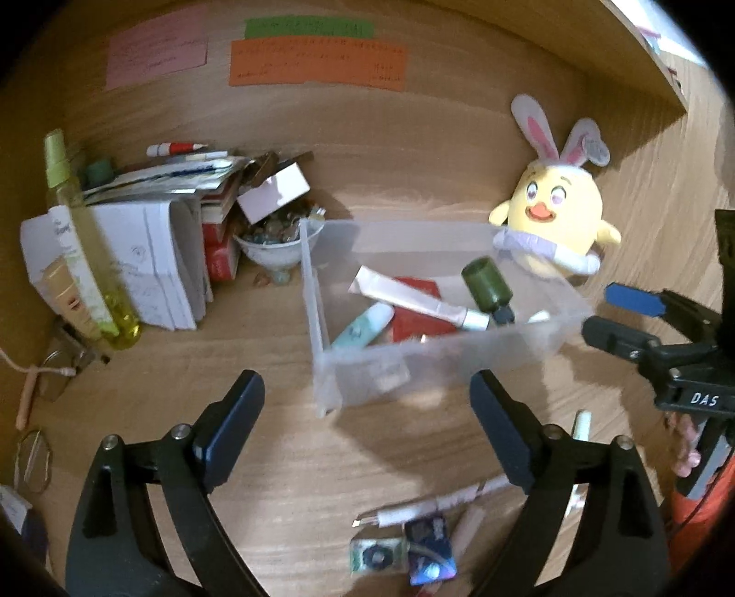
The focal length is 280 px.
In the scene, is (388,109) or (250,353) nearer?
(250,353)

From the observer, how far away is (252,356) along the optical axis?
23.1cm

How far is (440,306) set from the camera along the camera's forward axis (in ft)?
0.910

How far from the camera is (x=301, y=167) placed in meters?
0.323

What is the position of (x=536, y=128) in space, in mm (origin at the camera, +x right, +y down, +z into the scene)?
(250, -248, 306)

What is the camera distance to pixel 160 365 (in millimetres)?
203

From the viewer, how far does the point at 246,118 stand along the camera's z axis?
0.860 feet

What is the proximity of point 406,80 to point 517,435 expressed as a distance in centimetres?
37.1

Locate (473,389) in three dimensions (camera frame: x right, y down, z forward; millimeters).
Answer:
(44, 38, 105)

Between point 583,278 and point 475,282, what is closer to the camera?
point 475,282

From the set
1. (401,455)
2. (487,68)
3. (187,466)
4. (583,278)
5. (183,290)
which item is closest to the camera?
(187,466)

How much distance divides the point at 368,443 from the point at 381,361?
0.238ft

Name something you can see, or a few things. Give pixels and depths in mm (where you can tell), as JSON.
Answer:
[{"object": "pale teal tube", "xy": [363, 326], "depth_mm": 245}, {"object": "dark green bottle", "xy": [487, 285], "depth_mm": 277}, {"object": "white tube", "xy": [414, 296], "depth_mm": 284}, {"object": "yellow-green spray bottle", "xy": [87, 257]}, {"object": "red packet", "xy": [416, 322], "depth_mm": 254}, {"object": "clear plastic bin", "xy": [414, 363]}]

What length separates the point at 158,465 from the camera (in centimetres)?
4.9

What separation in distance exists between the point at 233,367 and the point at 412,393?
0.154m

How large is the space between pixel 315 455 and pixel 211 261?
21.1 cm

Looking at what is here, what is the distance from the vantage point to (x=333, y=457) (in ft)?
0.572

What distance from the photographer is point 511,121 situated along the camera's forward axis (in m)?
0.326
